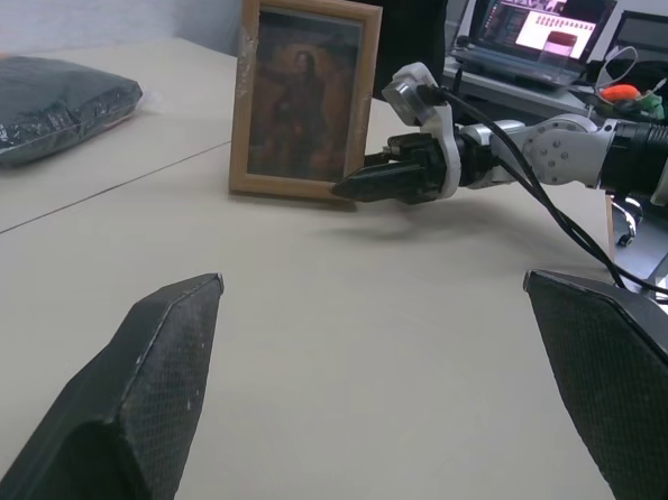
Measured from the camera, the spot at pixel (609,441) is 7.2 cm away.
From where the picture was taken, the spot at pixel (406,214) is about 41.6 cm away.
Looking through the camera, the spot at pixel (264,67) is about 37.9 cm away.
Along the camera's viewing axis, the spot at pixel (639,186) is 36.8 cm out.
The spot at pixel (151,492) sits 6.0 cm from the camera.
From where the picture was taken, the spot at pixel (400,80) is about 37.8 cm away.
